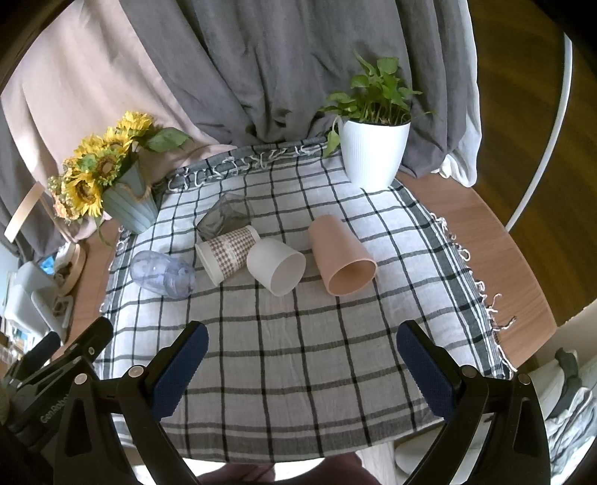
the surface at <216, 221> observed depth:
0.372 metres
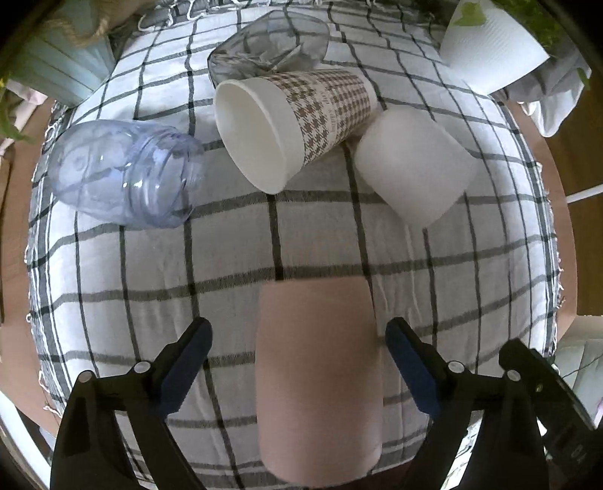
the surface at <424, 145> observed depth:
0.104 metres
